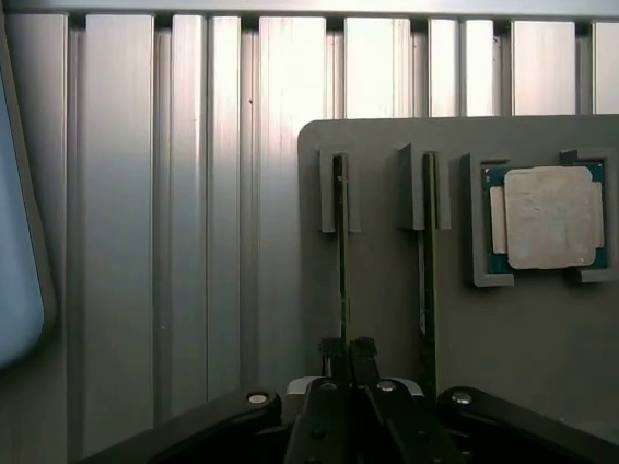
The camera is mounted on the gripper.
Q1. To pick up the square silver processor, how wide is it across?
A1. About 5 cm, judging by the image.

